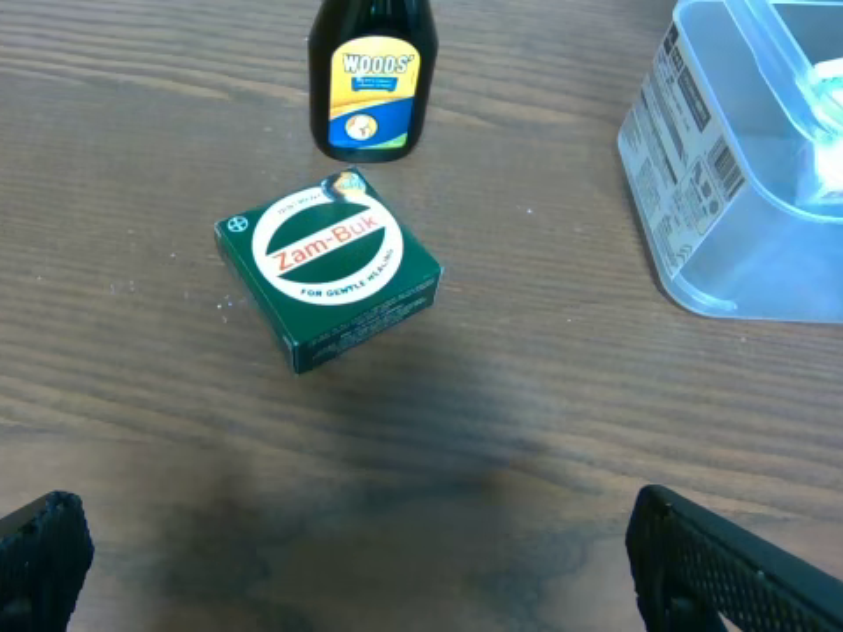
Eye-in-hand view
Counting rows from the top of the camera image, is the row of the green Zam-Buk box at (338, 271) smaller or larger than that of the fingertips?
Smaller
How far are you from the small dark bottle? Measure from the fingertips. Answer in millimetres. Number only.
188
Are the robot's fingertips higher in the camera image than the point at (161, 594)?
Yes
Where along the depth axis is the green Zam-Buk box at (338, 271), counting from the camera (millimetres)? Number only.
209
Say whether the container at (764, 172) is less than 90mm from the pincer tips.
No
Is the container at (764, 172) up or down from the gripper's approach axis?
up
